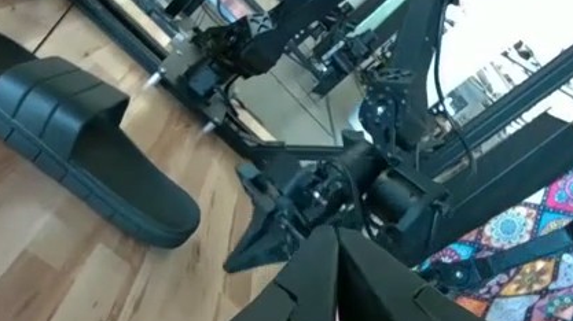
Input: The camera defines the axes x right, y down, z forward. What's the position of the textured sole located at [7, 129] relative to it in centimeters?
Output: (-24.0, -3.5, 35.8)
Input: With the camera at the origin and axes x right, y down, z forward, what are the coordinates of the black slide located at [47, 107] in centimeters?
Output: (-20.7, -5.3, 35.9)
